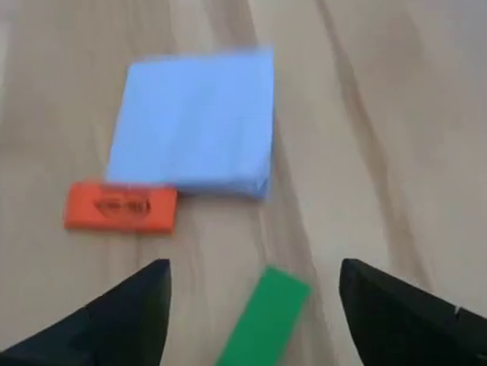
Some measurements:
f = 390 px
Is the red eraser located at (121, 208) situated to the left of the gripper? Answer in JSON.
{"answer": true}
Relative to the green eraser located at (260, 330), how far left/right, up/down and forward/back is the red eraser located at (121, 208), using the camera's directions? Use centimetres. No need to be exact. Positive means right and down and forward. Answer in JSON.
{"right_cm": -6, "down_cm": -5, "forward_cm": 2}
